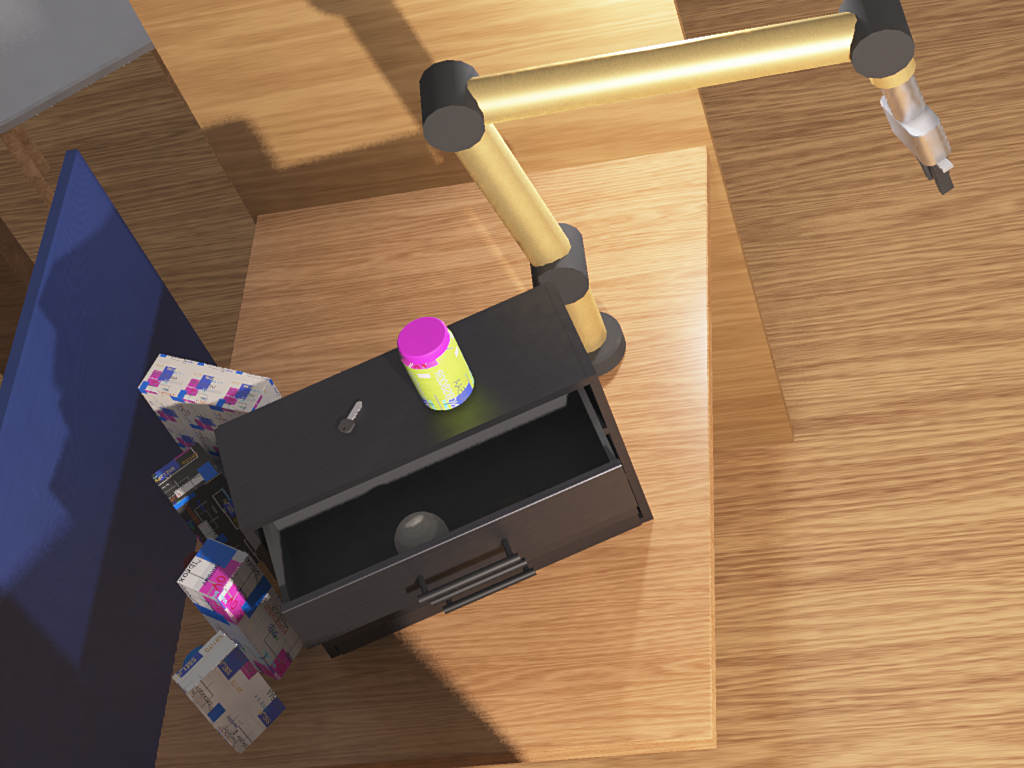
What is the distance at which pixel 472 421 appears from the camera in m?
2.261

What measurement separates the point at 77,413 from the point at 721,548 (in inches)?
46.72

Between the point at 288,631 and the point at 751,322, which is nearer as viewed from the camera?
the point at 288,631

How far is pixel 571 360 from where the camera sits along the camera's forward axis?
7.469ft

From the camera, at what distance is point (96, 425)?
2945 millimetres

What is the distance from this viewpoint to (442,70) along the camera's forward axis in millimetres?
2302

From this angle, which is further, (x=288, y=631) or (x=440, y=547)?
(x=288, y=631)

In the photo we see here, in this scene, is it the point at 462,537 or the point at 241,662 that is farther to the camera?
the point at 241,662

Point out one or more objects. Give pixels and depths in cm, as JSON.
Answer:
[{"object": "jar", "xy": [435, 363], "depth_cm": 221.3}]

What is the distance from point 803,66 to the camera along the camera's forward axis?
7.482 ft

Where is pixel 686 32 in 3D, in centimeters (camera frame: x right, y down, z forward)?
(39.4, -79.4, 424.3)

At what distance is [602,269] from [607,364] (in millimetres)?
199

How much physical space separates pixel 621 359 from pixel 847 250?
1.197 meters

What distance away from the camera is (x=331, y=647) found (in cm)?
248.3

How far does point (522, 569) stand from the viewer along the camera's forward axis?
2468 mm

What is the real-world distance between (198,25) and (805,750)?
4.976ft

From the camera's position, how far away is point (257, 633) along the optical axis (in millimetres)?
2432

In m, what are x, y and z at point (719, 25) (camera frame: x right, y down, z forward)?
(0.467, -0.807, 4.227)
